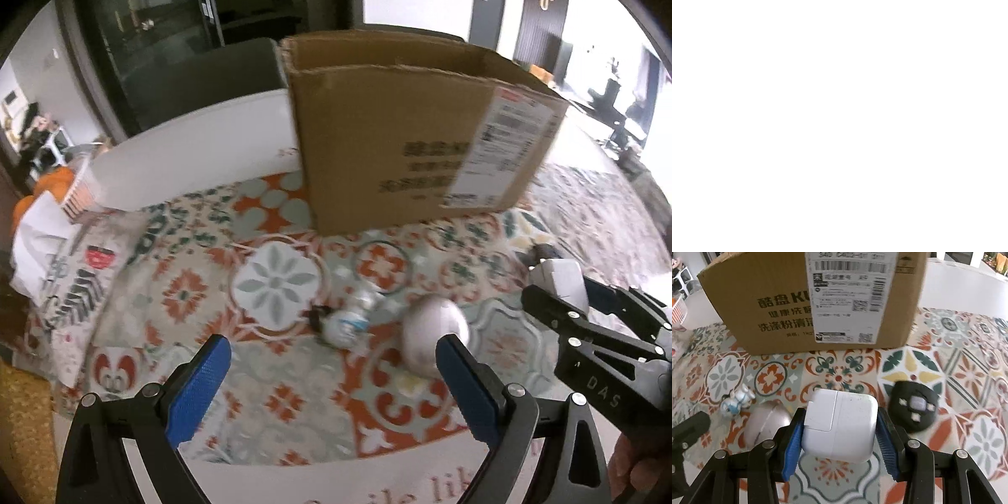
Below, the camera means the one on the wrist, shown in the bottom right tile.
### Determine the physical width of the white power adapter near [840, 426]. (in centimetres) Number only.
4.3

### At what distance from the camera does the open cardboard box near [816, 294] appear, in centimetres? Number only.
14.7

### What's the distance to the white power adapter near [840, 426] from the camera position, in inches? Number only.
3.8

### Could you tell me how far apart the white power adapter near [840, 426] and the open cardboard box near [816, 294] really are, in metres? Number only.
0.118

